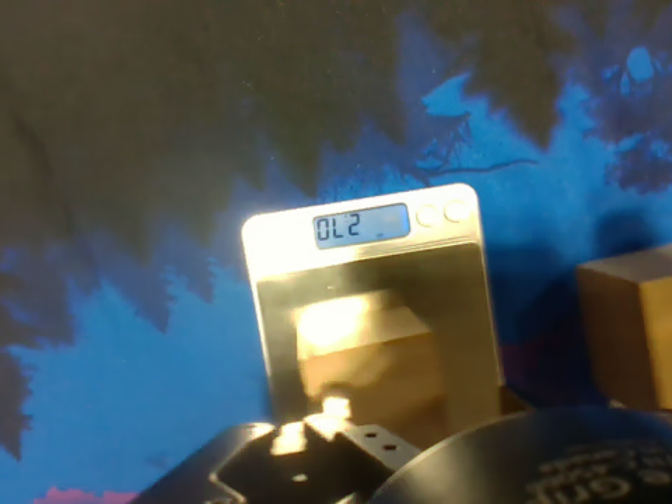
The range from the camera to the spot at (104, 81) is 27.9 cm.
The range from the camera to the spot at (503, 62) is 28.9 cm.
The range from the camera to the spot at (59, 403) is 28.8 cm.
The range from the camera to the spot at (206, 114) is 28.3 cm.
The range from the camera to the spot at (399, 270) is 28.3 cm.
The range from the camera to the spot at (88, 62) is 27.8 cm.
